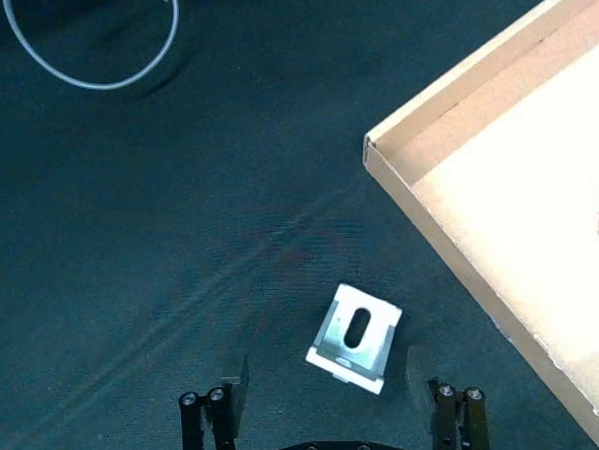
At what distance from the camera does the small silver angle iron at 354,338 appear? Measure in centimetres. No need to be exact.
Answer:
21 centimetres.
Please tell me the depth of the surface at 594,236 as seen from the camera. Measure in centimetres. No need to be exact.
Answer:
21 centimetres.
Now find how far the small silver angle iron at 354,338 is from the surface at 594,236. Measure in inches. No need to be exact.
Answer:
5 inches.
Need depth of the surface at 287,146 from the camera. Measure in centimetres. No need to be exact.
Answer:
24 centimetres.
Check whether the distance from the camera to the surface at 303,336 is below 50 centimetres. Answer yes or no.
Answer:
Yes.
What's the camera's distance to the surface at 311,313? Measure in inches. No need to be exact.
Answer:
9 inches.
